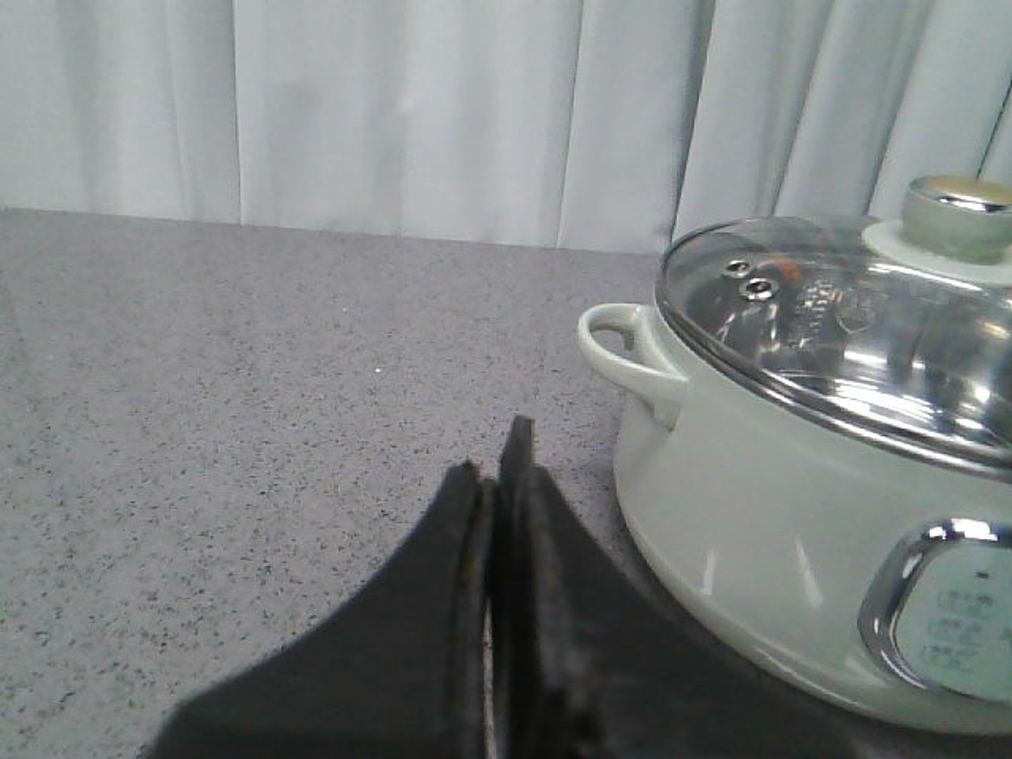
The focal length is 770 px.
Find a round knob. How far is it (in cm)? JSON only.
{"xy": [959, 209], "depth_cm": 31.1}
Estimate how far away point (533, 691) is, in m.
0.08
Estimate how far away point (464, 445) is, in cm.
47.7
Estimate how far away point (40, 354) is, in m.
0.54
